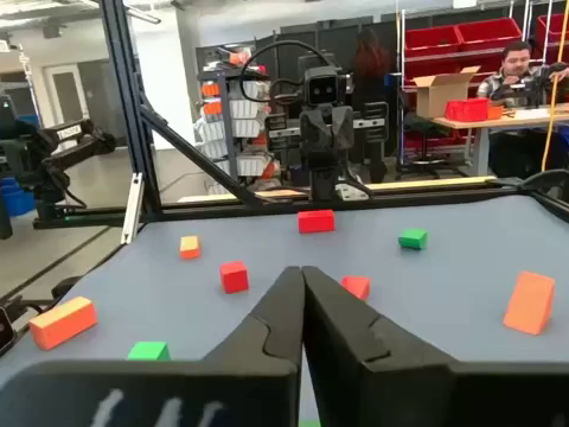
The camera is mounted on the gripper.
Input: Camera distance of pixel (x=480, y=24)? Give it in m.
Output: Looks like 3.534 meters.
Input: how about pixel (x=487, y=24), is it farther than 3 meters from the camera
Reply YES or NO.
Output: YES
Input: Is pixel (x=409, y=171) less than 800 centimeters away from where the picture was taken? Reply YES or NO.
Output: YES
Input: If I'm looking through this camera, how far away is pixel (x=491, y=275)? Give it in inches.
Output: 18.5 inches or so.
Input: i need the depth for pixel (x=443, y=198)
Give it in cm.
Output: Looks like 72.1 centimeters.
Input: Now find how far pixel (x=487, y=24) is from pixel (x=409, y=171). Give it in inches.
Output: They're about 57.2 inches apart.
